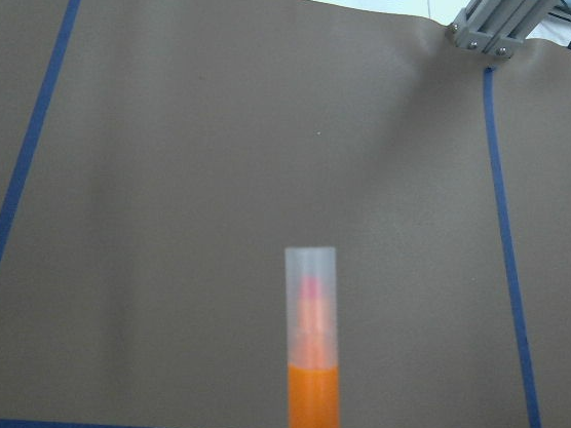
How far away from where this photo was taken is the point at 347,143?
422mm

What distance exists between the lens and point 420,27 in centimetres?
49.0

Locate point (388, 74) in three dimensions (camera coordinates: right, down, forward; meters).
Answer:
(0.100, -0.135, 0.462)

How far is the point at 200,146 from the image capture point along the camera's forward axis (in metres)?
0.39

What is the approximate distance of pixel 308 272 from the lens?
5.56 inches

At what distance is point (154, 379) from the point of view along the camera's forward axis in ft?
1.04

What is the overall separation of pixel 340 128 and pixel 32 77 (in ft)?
0.86

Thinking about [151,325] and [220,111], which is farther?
[220,111]

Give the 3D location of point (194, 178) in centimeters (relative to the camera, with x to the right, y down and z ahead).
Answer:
(-7.3, -2.9, 38.1)

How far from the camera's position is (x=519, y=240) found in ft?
1.38

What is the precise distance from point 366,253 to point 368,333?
64 mm

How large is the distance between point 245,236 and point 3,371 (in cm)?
18.4

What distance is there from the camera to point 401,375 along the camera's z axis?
353mm

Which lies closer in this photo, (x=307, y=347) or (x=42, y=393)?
(x=307, y=347)

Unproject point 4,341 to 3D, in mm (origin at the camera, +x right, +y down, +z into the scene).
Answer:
(-184, 83, 309)

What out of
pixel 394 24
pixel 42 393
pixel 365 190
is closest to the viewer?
pixel 42 393

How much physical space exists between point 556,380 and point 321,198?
0.766 feet

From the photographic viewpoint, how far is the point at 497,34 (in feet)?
1.55

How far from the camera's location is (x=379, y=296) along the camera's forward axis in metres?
0.37

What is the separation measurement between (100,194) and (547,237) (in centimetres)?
38.2

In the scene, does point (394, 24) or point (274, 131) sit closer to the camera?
point (274, 131)

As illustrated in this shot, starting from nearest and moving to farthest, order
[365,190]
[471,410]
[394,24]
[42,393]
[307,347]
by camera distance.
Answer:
1. [307,347]
2. [42,393]
3. [471,410]
4. [365,190]
5. [394,24]

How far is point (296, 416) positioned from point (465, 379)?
0.27 m
